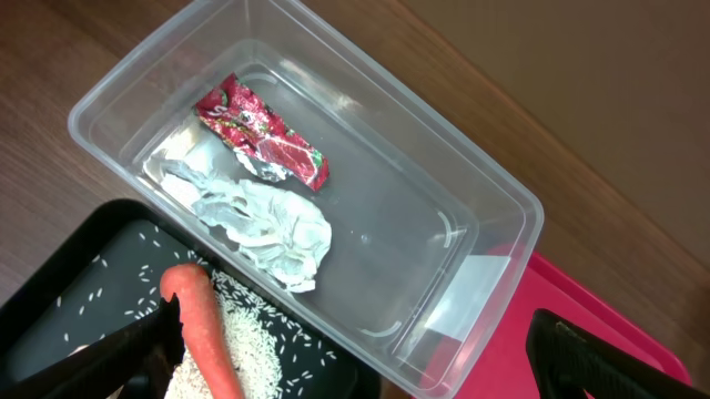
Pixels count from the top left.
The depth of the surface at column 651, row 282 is seventeen inches.
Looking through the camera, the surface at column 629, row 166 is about seventeen inches away.
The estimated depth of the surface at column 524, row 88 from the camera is seventeen inches.
